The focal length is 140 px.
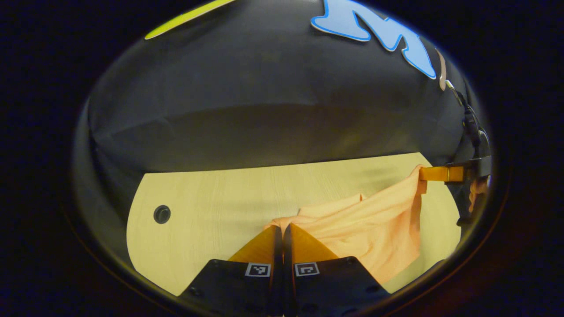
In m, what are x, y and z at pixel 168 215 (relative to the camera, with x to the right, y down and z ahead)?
(-0.280, 0.152, 0.236)

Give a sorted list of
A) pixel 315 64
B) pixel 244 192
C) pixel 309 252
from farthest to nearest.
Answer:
pixel 244 192, pixel 315 64, pixel 309 252

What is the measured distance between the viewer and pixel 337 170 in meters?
0.387

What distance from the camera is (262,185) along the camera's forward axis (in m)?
0.338

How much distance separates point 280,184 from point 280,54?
320 mm

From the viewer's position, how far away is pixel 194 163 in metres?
0.336

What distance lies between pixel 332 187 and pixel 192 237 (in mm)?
358

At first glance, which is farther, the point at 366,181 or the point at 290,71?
the point at 366,181

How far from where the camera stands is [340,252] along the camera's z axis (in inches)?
6.81

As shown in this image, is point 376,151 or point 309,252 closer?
point 309,252

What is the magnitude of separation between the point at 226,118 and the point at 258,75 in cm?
11.8

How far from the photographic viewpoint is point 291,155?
36.8 cm

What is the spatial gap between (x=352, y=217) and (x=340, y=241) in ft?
0.180

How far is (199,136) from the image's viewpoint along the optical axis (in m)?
0.281

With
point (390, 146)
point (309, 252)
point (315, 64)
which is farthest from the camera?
point (390, 146)

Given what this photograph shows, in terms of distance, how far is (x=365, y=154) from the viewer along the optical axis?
42.0cm

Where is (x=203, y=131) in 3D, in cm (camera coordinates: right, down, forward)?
(-17.5, -7.7, 27.3)

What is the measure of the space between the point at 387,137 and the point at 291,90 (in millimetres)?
372

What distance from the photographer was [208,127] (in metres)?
0.269

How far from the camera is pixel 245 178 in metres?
0.353

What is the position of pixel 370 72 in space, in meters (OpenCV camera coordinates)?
(0.200, -0.230, 0.208)

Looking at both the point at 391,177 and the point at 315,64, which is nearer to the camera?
the point at 315,64

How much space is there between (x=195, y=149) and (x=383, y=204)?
45.5 cm
